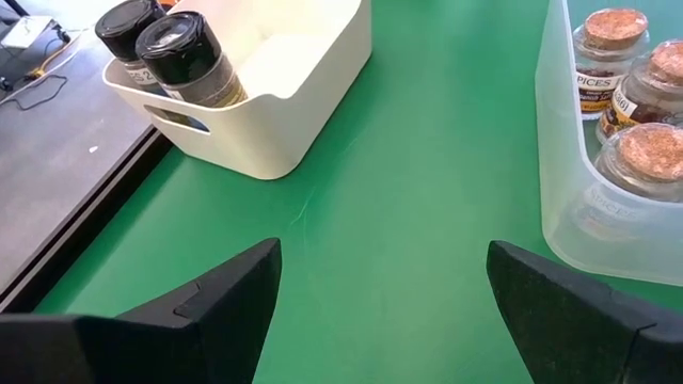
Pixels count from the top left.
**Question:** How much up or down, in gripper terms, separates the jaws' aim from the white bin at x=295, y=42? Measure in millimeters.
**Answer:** 84 millimetres up

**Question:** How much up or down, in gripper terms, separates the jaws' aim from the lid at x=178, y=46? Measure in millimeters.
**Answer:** 69 millimetres up

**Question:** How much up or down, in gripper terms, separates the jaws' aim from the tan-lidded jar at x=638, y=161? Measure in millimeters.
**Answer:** 17 millimetres up

